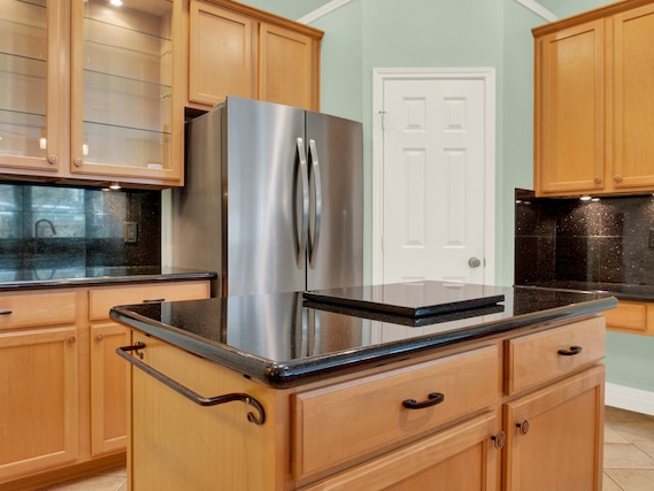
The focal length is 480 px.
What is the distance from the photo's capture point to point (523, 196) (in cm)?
315

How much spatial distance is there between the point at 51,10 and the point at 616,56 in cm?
308

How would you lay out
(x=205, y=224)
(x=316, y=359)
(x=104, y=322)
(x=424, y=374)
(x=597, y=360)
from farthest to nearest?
(x=205, y=224)
(x=104, y=322)
(x=597, y=360)
(x=424, y=374)
(x=316, y=359)

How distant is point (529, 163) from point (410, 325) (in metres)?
2.54

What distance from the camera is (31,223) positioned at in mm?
2479

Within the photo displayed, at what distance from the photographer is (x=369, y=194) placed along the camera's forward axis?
3062mm

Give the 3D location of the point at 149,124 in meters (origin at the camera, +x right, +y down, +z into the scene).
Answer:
(-1.01, -0.69, 2.72)

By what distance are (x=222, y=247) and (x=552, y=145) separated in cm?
221

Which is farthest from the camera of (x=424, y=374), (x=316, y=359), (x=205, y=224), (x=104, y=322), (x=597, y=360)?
(x=205, y=224)

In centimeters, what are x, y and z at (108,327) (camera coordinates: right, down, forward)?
(-98, 37, 214)

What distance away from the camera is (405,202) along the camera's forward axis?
303cm

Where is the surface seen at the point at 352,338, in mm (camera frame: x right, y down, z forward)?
(45, 167, 868)

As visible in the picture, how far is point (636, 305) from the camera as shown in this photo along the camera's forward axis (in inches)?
105

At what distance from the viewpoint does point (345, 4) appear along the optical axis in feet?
10.5

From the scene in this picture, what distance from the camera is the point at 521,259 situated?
3140 mm

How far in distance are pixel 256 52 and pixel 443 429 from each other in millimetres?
2633

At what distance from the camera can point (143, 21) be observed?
2.67 m

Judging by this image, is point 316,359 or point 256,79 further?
point 256,79

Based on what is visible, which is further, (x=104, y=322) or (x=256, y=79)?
(x=256, y=79)

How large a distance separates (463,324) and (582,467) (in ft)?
2.43

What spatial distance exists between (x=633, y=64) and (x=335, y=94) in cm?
177

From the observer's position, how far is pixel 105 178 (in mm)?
2429

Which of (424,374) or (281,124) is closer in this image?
(424,374)
